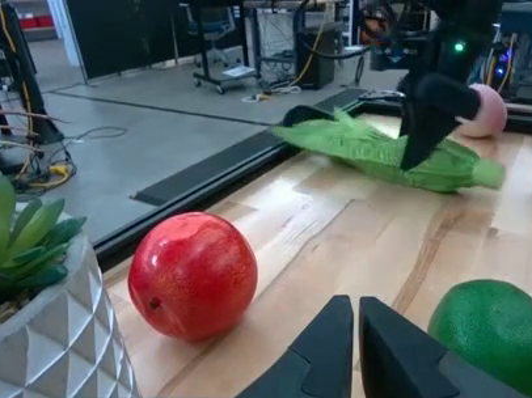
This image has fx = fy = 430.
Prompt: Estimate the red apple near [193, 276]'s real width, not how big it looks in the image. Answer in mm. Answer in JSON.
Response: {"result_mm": 78}

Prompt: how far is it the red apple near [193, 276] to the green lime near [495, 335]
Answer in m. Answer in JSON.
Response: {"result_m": 0.167}

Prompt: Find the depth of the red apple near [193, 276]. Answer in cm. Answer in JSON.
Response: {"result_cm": 25.0}

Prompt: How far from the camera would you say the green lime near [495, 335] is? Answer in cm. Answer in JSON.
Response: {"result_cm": 19.9}

